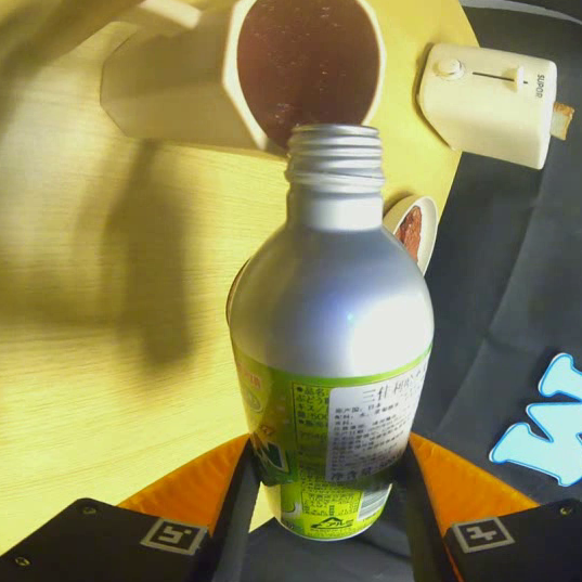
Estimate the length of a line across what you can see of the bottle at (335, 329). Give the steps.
Real span ≈ 5.4 cm
Edges: (233, 347), (430, 313)
Span in the image = √((430 - 233)² + (347 - 313)²) = 200 px
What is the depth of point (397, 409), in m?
0.098
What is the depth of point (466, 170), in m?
0.667
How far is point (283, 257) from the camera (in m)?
0.088
